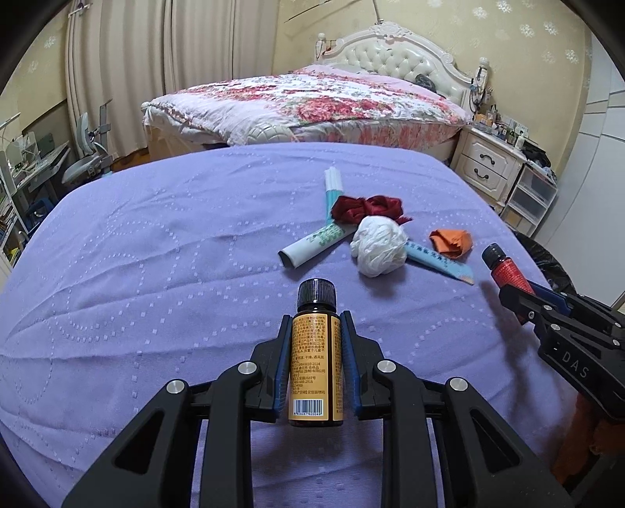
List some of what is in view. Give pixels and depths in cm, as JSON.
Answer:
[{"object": "orange-labelled bottle", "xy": [315, 351], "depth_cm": 9.6}, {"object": "white-green tube", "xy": [312, 242], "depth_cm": 18.0}, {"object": "purple table", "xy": [156, 253], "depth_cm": 17.8}, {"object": "blue tube", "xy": [437, 260], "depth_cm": 18.5}, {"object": "orange wrapper", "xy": [451, 242], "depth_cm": 18.7}, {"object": "white crumpled wad", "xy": [379, 246], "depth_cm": 15.6}]

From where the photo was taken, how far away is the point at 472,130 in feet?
3.985

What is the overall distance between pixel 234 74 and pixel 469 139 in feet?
8.312

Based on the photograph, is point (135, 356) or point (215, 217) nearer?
point (135, 356)

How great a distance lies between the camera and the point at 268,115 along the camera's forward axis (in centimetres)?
46.4

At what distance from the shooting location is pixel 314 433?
4.06 inches

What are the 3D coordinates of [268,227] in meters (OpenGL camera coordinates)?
(-0.042, 0.031, -0.208)

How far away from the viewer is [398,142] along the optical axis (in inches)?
32.37

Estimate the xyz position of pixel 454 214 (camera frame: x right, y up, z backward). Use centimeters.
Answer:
(16.5, 5.7, -24.8)

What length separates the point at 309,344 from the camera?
9.8 cm

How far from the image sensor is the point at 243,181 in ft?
0.861

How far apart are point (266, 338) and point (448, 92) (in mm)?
2270

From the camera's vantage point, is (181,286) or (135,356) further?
(181,286)

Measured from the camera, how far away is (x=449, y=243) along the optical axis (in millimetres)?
189

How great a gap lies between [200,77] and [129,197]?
265.2 cm

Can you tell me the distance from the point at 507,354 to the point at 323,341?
15.5cm

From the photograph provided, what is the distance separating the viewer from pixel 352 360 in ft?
0.266

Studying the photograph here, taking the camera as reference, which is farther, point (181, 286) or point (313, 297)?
point (181, 286)
